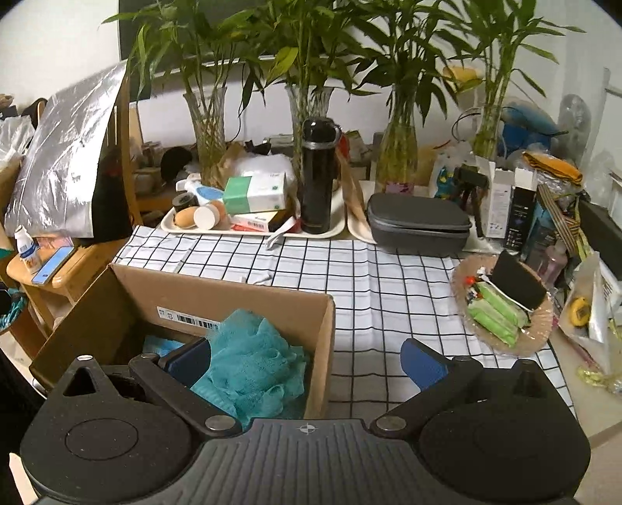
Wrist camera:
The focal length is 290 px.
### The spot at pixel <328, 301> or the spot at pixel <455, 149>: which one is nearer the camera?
the spot at pixel <328, 301>

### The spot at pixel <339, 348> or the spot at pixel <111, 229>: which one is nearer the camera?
the spot at pixel <339, 348>

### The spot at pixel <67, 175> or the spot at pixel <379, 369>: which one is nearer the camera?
the spot at pixel <379, 369>

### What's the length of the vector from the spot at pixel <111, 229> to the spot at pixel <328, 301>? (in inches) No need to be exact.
29 inches

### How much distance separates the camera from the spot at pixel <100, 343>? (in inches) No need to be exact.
10 inches

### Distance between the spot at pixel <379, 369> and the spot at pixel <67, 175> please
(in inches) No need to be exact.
35 inches

